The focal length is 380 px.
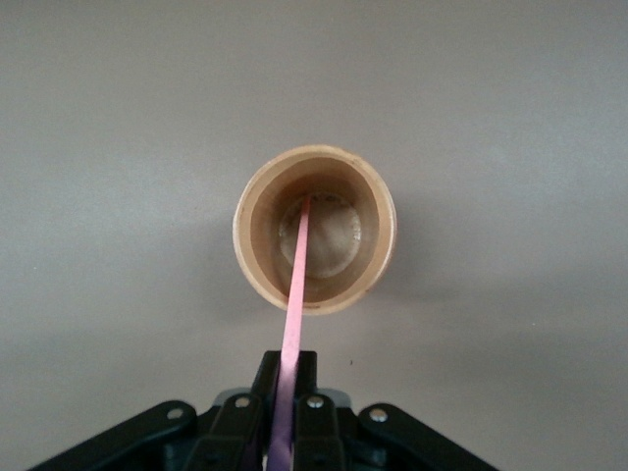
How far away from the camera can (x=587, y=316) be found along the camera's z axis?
30.3 centimetres

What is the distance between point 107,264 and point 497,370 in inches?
13.19

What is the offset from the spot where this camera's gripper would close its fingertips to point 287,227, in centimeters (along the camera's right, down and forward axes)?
(-1.0, -6.7, 11.6)

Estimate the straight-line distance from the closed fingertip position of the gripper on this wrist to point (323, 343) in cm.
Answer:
15.1

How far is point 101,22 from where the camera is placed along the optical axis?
1.056ft

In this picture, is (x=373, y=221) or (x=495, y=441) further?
(x=495, y=441)

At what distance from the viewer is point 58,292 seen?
0.320 metres

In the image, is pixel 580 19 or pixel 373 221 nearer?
pixel 373 221

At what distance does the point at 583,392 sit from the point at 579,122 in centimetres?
21.9

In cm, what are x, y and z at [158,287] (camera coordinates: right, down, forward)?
(-13.2, 4.2, 31.7)

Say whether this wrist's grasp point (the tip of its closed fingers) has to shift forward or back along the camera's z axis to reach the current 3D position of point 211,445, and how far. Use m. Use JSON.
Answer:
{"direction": "back", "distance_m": 0.072}

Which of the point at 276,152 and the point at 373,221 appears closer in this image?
the point at 373,221

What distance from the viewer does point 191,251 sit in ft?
1.038

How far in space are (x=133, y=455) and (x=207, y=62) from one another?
11.99 inches

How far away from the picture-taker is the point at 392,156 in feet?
1.020

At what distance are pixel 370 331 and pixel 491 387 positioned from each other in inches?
4.23

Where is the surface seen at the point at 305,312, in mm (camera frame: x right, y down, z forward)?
(-5, 38, 191)

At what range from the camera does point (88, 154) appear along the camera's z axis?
0.321 meters

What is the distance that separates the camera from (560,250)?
304 mm

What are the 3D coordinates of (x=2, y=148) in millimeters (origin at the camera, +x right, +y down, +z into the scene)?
(-270, -76, 324)

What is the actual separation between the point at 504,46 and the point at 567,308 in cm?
21.9

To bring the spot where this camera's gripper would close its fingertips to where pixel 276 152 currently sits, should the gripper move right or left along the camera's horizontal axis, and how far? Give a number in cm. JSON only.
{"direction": "left", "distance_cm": 2.3}

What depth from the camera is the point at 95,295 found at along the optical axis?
1.047 ft

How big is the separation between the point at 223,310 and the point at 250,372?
56 mm

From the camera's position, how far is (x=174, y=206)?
0.317 metres
